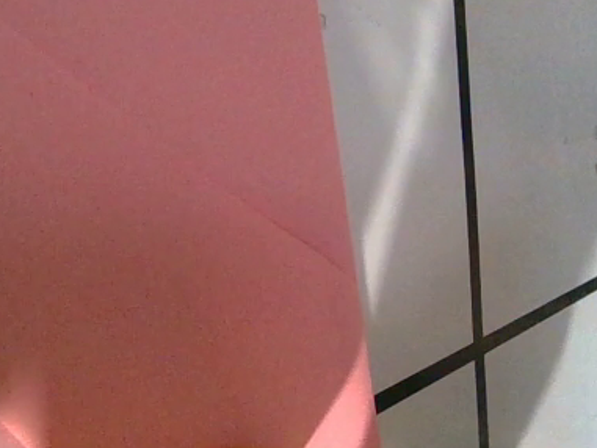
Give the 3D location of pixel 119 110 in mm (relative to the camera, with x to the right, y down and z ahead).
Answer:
(-22, -14, 77)

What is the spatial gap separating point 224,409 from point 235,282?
0.02m

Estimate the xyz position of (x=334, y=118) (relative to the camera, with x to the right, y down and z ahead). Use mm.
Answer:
(6, -17, 104)

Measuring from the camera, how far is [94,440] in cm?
7.5

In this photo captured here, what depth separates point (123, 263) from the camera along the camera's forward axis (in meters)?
0.08

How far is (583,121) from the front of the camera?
0.552 feet

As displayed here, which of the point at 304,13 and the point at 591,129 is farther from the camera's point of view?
the point at 591,129

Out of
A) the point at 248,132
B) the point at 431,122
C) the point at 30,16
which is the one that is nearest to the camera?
the point at 30,16

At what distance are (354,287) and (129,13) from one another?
0.06 m

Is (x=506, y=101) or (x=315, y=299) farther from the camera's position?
(x=506, y=101)

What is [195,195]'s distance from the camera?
85 mm

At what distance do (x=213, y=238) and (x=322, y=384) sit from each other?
0.03m

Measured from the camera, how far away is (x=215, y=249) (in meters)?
0.09

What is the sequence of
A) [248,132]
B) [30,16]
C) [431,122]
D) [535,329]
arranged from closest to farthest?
[30,16]
[248,132]
[431,122]
[535,329]

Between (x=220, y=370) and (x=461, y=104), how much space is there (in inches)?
2.95

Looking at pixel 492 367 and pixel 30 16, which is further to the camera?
pixel 492 367

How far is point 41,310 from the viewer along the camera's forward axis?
0.07m

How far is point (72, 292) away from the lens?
73 mm

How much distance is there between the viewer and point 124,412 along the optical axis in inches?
3.07

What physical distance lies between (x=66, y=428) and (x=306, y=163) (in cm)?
5.3

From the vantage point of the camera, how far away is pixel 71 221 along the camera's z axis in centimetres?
7.3

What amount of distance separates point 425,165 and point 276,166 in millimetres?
38

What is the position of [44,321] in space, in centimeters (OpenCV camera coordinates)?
(-3.0, 1.2, 7.1)
